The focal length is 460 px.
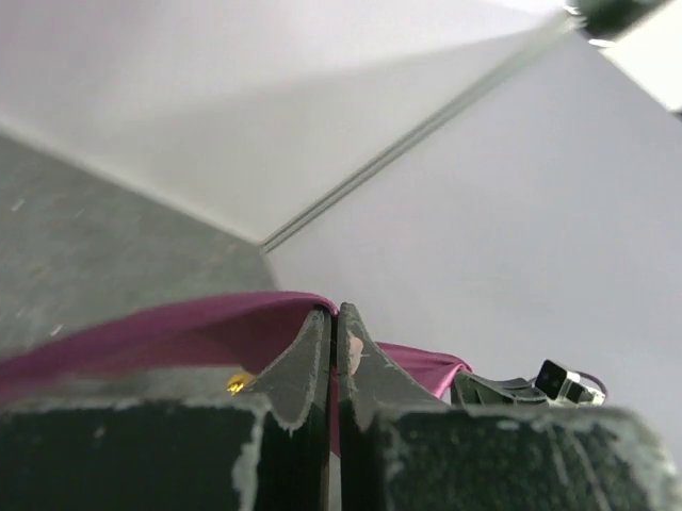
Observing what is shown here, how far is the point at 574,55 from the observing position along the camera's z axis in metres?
1.00

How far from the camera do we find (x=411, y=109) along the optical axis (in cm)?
108.6

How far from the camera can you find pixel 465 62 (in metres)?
1.03

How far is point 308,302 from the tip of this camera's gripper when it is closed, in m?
0.01

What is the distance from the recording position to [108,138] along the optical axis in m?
0.83

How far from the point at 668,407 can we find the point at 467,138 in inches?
26.39

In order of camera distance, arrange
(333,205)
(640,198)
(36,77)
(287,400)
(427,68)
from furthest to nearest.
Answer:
(333,205), (427,68), (640,198), (36,77), (287,400)

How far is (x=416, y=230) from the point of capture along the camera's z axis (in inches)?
43.06

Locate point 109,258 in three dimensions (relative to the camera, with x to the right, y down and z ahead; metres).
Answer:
(-0.363, 0.004, 0.717)

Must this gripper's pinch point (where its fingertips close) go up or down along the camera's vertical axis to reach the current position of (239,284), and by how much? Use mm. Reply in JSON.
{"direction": "down", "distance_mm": 44}

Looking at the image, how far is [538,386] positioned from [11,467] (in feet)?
2.03

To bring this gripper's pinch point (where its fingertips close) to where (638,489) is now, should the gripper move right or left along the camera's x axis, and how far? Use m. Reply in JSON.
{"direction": "right", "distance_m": 0.021}

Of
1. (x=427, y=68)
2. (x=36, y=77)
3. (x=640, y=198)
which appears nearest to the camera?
(x=36, y=77)

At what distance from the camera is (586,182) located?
0.93 m

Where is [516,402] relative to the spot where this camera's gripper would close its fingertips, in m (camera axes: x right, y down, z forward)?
(0.196, 0.144, 0.357)

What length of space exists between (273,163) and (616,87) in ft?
2.45

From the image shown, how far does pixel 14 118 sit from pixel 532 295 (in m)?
0.97

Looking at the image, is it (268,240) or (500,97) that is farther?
(268,240)

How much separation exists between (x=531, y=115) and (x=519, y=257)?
12.81 inches

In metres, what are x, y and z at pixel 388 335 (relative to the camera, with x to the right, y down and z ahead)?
(0.109, 0.185, 1.057)

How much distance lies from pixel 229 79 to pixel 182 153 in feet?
0.62

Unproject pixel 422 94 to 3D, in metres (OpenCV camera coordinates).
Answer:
(0.188, -0.372, 1.060)

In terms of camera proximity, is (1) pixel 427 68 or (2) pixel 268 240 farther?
(2) pixel 268 240

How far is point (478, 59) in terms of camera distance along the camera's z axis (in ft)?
3.42

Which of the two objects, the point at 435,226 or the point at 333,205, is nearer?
the point at 435,226

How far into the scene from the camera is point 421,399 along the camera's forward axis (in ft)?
0.24

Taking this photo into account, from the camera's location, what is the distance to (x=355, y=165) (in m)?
1.17
